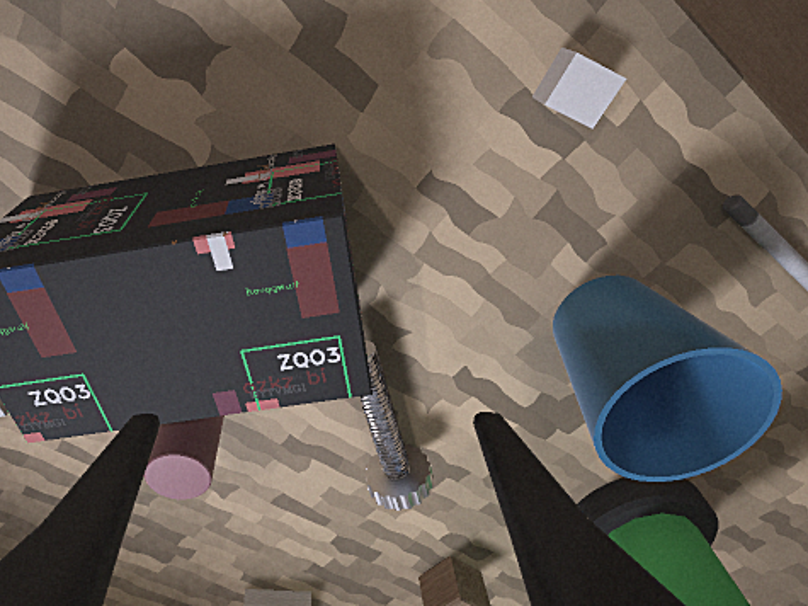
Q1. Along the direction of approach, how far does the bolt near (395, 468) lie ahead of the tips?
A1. 105 mm.

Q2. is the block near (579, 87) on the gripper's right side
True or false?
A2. True.

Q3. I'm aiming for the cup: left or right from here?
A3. Right.

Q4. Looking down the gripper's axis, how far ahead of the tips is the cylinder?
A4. 74 mm.

